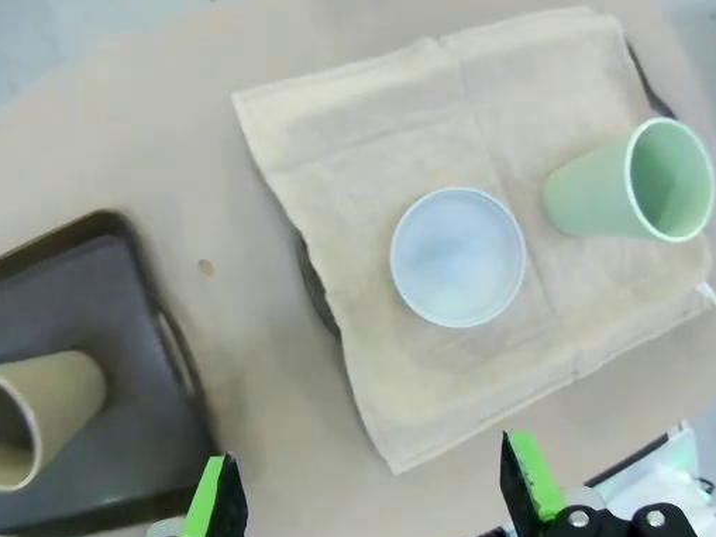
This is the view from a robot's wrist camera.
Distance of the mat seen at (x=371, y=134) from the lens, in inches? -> about 18.0 inches
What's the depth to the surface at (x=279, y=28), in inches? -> about 17.6 inches
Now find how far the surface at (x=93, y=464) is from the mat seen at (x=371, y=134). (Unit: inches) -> about 16.1 inches
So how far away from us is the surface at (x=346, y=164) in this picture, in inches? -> about 17.9 inches
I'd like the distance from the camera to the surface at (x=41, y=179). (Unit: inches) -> about 16.0 inches
